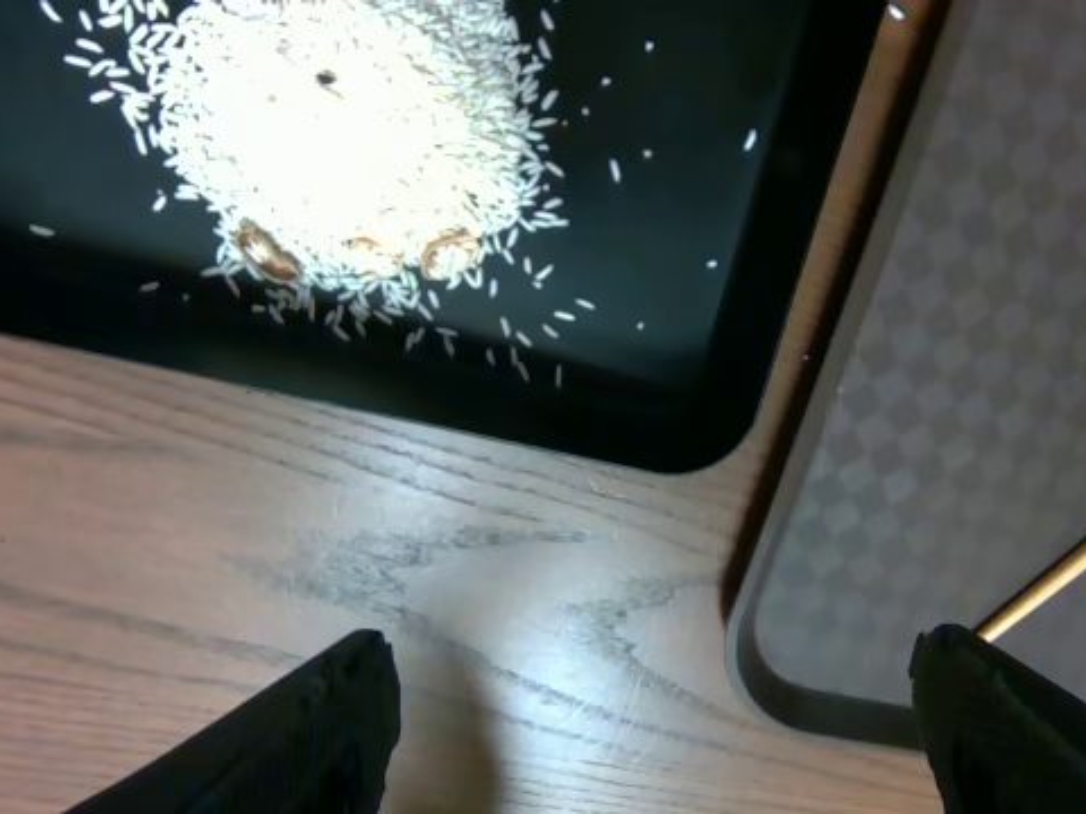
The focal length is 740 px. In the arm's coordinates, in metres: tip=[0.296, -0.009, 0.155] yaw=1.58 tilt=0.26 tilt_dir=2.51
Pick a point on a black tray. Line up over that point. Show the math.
Black tray: pixel (752, 64)
Going straight down, the gripper lands at: (573, 390)
Gap right in the picture ≈ 0.057 m
Gap up in the picture ≈ 0.104 m
Picture right, in the arm's axes = (cos(yaw), sin(yaw)) = (cos(1.58), sin(1.58)) = (-0.009, 1.000)
Picture up, in the arm's axes = (-sin(yaw), cos(yaw)) = (-1.000, -0.009)
Move = gap right × picture right + gap up × picture up = 0.057 × (-0.009, 1.000) + 0.104 × (-1.000, -0.009) = (-0.105, 0.056) m
Goal = tip + move = (0.296, -0.009) + (-0.105, 0.056) = (0.191, 0.047) m
Length of the move = √((-0.105)² + 0.056²) = 0.119 m
Lined up before moving (within 0.02 m)? 0.119 ≥ 0.02, so no
